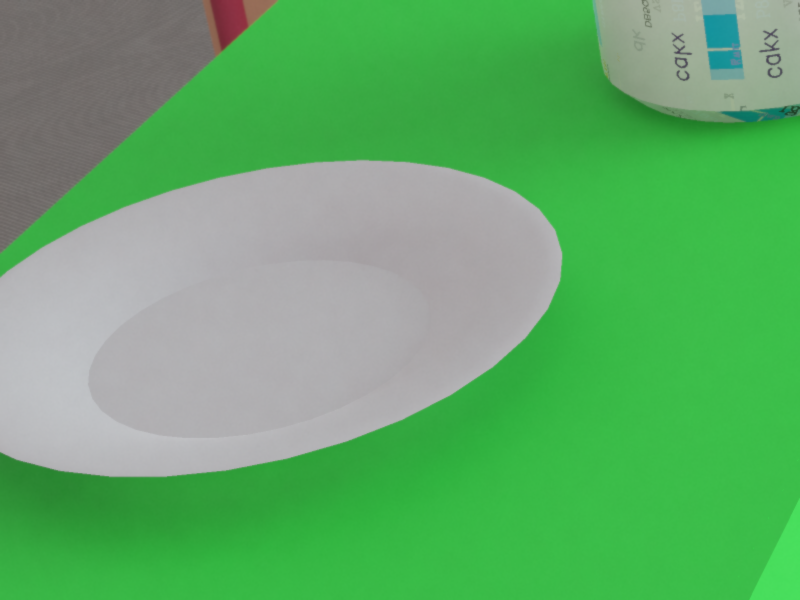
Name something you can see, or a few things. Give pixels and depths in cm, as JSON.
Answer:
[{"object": "plate", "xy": [265, 315], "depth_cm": 57.3}]

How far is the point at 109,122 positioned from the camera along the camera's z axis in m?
4.019

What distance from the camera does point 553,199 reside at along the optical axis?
609mm

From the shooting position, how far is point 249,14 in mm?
2141

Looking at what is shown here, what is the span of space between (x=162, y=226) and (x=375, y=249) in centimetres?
5.6

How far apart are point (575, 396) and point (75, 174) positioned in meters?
3.384

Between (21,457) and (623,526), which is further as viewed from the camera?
(21,457)

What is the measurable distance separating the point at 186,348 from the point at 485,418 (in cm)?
8.1

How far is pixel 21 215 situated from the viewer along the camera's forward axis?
3758 millimetres

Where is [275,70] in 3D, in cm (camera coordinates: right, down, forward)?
(-3.6, -6.6, 71.5)

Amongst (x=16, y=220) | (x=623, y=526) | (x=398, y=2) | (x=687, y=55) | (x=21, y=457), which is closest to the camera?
(x=623, y=526)

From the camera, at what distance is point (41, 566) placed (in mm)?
503

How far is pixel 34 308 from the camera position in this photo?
0.580 meters

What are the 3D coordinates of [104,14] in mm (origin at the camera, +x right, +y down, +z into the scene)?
(-532, -514, 4470)

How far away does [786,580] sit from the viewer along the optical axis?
47.1 cm

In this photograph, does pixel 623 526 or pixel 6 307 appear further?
pixel 6 307

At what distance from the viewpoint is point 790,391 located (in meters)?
0.511

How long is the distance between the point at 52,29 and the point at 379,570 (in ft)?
13.298
